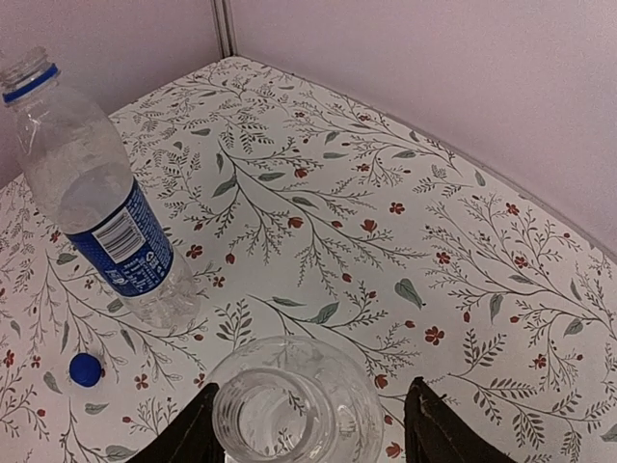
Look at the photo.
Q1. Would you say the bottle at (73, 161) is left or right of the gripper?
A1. left

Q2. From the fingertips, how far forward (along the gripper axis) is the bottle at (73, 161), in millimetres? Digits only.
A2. 72

